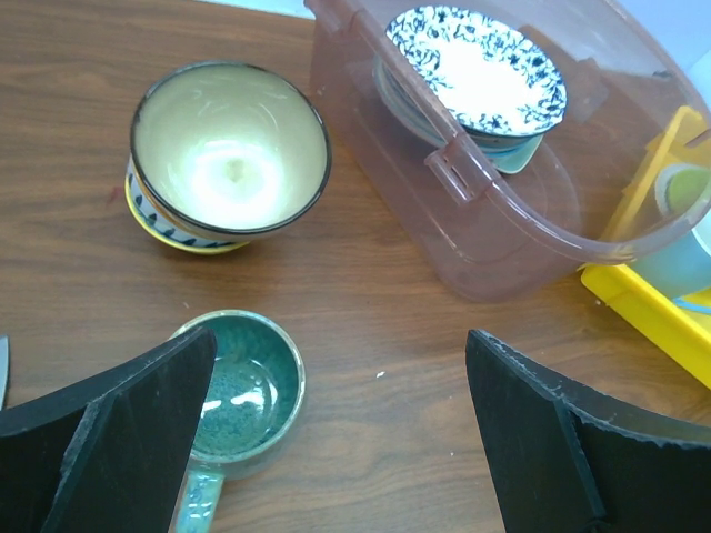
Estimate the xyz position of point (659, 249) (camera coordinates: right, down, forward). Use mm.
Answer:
(218, -15, 315)

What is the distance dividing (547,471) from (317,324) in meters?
0.305

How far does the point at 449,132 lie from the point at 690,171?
27.7cm

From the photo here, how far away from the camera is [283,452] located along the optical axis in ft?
1.075

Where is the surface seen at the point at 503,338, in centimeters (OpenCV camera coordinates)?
(14.0, 6.7, 42.8)

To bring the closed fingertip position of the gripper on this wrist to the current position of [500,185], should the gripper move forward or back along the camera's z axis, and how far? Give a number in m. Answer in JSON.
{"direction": "forward", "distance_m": 0.140}

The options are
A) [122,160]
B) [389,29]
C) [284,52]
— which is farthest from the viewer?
[284,52]

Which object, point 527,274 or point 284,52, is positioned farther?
point 284,52

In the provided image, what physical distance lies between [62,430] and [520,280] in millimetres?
353

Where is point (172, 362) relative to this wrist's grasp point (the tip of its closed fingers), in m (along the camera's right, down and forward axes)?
(-0.042, 0.000, -0.034)

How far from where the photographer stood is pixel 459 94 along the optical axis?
467mm

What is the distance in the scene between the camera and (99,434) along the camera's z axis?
0.270 feet

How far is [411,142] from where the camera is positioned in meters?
0.354

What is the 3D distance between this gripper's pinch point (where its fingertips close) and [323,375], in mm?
225

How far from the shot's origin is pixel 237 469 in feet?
0.821

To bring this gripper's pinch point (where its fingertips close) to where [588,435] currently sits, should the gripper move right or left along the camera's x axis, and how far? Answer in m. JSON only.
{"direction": "right", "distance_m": 0.046}

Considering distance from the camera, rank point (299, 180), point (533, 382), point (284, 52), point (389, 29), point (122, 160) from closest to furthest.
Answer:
point (533, 382), point (299, 180), point (122, 160), point (389, 29), point (284, 52)

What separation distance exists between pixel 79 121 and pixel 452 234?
1.198ft

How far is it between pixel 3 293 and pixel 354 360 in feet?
0.907

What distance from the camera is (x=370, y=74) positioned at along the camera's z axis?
362mm

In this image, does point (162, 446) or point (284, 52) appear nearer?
point (162, 446)

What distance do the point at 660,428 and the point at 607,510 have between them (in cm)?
1.6

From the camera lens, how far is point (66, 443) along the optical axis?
0.073 m

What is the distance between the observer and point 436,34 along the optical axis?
51.1 cm

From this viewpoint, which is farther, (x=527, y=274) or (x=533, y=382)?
(x=527, y=274)

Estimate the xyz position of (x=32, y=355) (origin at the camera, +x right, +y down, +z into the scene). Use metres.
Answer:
(-0.240, 0.062, 0.310)

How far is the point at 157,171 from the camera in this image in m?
0.288
